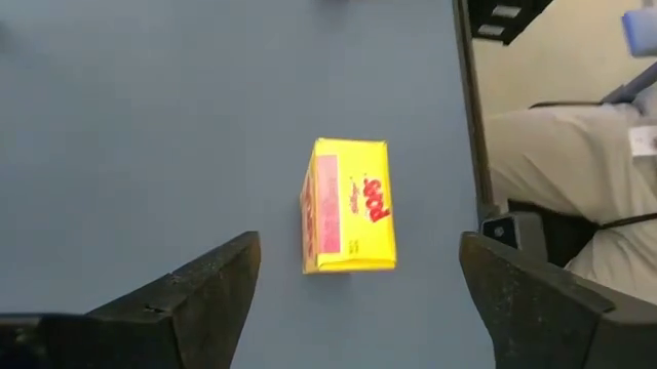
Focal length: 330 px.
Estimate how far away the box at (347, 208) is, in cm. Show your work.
Physical size ≈ 7.0 cm
Edge pixels: (346, 140), (349, 272)
Apparent size = √((349 − 346)² + (272 − 140)²) = 132 px
Depth = focal length × physical size / apparent size = 330 × 7.0 / 132 = 17.5 cm
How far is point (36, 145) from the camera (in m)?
0.275
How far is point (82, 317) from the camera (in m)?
0.041
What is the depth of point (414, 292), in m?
0.290
